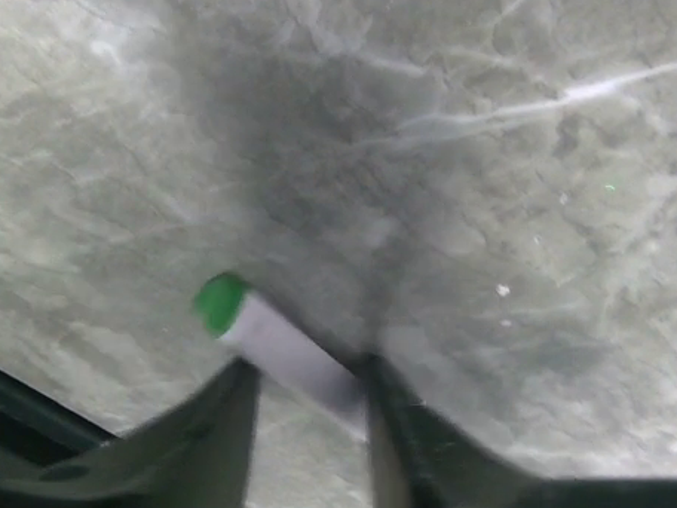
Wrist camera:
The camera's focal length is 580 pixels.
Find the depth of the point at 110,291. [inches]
5.2 in
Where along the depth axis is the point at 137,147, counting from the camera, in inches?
4.4 in
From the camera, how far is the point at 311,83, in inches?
4.1 in
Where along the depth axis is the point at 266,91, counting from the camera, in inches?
4.1 in
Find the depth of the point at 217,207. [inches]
4.7 in
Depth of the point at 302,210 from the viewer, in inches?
4.7 in
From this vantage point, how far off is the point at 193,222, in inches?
4.8 in
